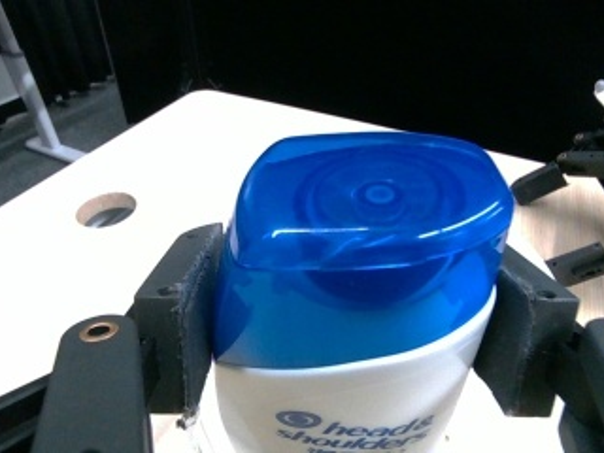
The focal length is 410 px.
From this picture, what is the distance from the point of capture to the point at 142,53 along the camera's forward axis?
4.367 feet

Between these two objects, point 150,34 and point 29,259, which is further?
point 150,34

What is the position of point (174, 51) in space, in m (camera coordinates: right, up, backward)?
(-0.421, 0.578, -1.339)

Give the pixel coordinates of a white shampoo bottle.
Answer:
(352, 397)

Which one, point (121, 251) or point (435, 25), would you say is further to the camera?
point (435, 25)

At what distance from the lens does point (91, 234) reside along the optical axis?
1.048 feet

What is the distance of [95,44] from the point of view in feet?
6.375

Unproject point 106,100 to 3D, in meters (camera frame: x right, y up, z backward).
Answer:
(-0.933, 0.600, -1.928)

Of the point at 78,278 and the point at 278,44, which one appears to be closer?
the point at 78,278

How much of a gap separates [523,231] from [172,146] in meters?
0.340

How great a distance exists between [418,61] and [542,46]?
0.799ft

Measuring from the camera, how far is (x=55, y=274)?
0.945 feet

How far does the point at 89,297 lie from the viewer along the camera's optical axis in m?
0.275

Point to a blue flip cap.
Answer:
[365,234]

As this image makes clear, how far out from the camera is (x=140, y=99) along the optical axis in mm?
1431

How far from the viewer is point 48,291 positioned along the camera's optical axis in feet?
0.907

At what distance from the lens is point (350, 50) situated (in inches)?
39.09

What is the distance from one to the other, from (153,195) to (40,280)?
0.375ft

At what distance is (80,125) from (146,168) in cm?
161.5
